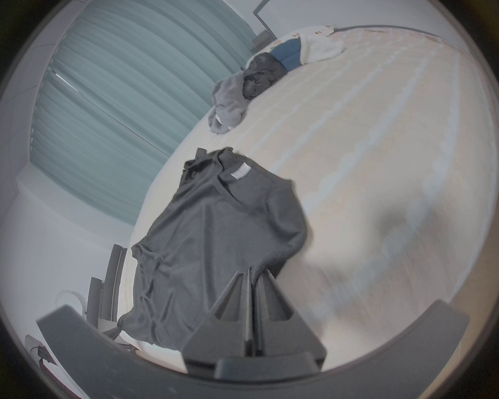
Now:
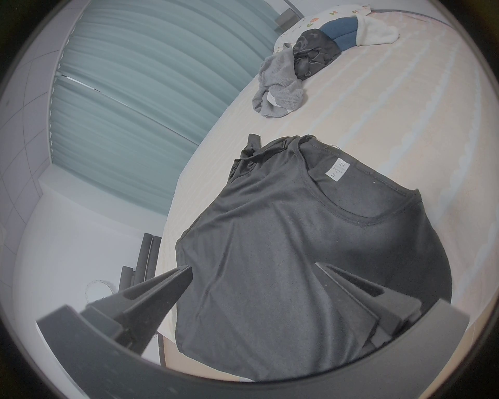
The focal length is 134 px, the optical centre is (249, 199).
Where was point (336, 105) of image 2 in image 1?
[259, 121]
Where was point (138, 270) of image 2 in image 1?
[106, 283]
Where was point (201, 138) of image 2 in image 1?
[173, 150]
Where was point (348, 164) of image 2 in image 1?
[249, 167]
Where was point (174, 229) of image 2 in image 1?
[138, 235]
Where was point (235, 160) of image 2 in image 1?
[183, 170]
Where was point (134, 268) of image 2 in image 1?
[103, 280]
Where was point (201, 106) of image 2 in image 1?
[175, 120]
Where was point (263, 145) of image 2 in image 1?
[206, 157]
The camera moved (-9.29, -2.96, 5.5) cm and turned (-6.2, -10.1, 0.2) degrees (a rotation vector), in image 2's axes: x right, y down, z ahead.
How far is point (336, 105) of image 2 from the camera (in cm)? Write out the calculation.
Match in image 1: (259, 121)
Lens distortion: too large to triangulate
Estimated depth: about 19.1 cm
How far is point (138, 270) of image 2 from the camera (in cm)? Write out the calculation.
Match in image 1: (106, 283)
Lens distortion: too large to triangulate
Estimated depth: about 152.4 cm
